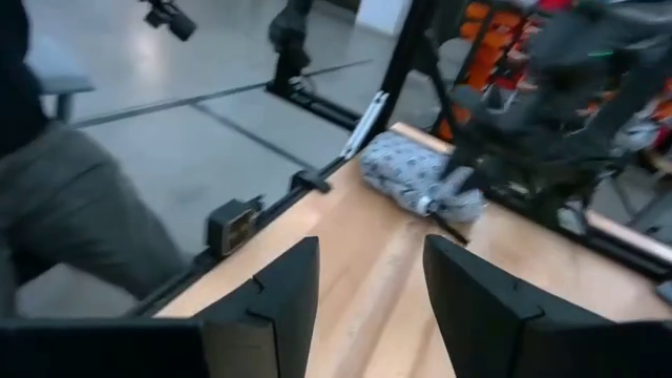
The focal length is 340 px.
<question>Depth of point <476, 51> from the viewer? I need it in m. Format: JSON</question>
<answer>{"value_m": 2.36}</answer>
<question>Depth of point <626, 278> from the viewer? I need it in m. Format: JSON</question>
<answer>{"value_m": 0.57}</answer>
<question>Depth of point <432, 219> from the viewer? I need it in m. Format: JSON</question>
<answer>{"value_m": 0.55}</answer>
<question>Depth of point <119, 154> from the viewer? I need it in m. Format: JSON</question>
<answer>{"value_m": 1.80}</answer>
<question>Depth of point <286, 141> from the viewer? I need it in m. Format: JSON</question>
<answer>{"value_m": 2.43}</answer>
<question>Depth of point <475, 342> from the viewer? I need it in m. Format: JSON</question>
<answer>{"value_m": 0.07}</answer>
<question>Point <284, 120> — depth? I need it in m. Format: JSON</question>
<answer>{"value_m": 2.68}</answer>
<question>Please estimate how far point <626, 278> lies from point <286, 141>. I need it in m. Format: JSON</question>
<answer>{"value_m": 2.11}</answer>
